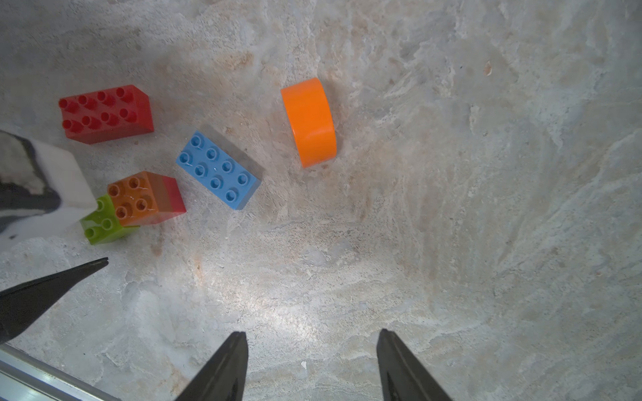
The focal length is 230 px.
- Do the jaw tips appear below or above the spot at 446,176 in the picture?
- The jaw tips appear below the spot at 446,176 in the picture.
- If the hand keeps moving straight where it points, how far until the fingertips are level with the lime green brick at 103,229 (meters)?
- Only counting the approach direction, the lime green brick at 103,229 is forward of the fingertip plane by 0.101 m.
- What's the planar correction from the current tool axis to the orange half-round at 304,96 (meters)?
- Aligning the claw with the orange half-round at 304,96 in the gripper's frame takes 0.007 m to the left and 0.085 m up.
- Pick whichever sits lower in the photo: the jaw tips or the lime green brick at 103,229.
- In the photo, the jaw tips appear lower than the lime green brick at 103,229.
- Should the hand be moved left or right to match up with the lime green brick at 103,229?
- To center on the lime green brick at 103,229, the arm must translate left.
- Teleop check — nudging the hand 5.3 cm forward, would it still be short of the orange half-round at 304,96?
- yes
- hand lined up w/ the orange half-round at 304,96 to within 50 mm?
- no
